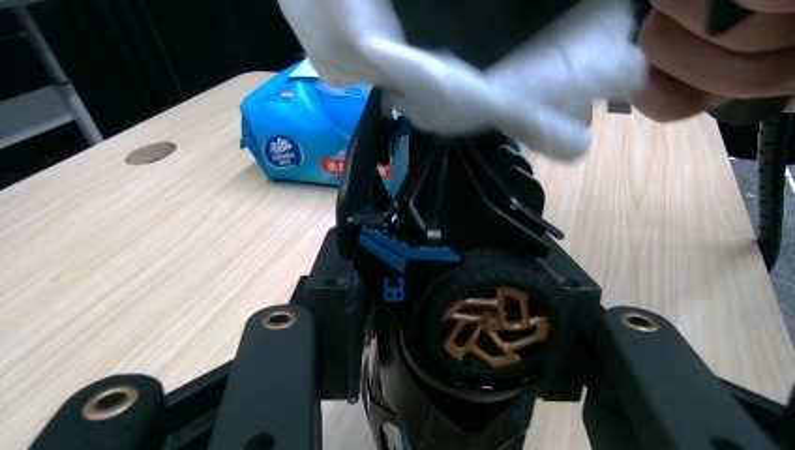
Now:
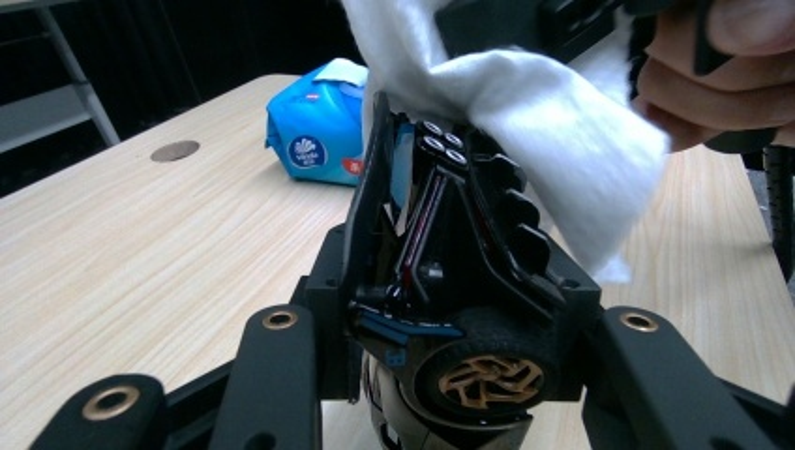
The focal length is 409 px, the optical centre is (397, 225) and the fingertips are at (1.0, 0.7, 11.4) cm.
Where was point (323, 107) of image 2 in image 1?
[298, 106]
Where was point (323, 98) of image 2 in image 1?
[298, 96]
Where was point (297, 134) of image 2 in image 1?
[272, 133]
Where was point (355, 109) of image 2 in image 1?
[330, 107]
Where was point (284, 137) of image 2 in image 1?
[258, 137]
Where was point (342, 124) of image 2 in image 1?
[317, 123]
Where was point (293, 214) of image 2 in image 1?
[270, 216]
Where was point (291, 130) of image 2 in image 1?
[266, 129]
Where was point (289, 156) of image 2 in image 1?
[265, 156]
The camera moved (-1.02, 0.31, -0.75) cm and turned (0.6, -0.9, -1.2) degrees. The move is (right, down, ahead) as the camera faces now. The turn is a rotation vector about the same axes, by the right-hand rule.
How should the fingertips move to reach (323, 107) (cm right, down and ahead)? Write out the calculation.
Match in image 1: (298, 106)
Lens distortion: small
Without the rotation = (298, 106) rotated by (-0.6, 0.9, 1.2) degrees = (308, 109)
Parallax in x = 308 - 323 = -15 px
Pixels from centre = 308 - 397 = -89 px
Depth = (focal length × move right - pixels from centre × move ahead) / parallax = (409 × (-1.02) - (-89) × (-0.75)) / (-15) = (-417.18 - 66.75) / (-15) = -483.93 / (-15) = 32.3 cm
Right of the camera = (x - centre x) × depth / focal length = (323 - 397) × 32.3 / 409 = -5.8 cm
Down from the camera = (y - centre y) × depth / focal length = (107 - 225) × 32.3 / 409 = -9.3 cm
Offset = (right, down, depth) - fingertips = (-5.8, -9.3, 32.3) - (1.0, 0.7, 11.4) = (-6.8, -10.0, 20.9) cm
Would the fingertips close on that exact spot? no
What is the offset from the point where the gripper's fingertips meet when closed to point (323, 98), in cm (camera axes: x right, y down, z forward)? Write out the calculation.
Match in image 1: (298, 96)
Lens distortion: small
Without the rotation = (298, 96) rotated by (-0.6, 0.9, 1.2) degrees = (308, 99)
Parallax in x = 308 - 323 = -15 px
Pixels from centre = 308 - 397 = -89 px
Depth = (focal length × move right - pixels from centre × move ahead) / parallax = (409 × (-1.02) - (-89) × (-0.75)) / (-15) = (-417.18 - 66.75) / (-15) = -483.93 / (-15) = 32.3 cm
Right of the camera = (x - centre x) × depth / focal length = (323 - 397) × 32.3 / 409 = -5.8 cm
Down from the camera = (y - centre y) × depth / focal length = (98 - 225) × 32.3 / 409 = -10.0 cm
Offset = (right, down, depth) - fingertips = (-5.8, -10.0, 32.3) - (1.0, 0.7, 11.4) = (-6.8, -10.7, 20.9) cm
Would the fingertips close on that exact spot? no
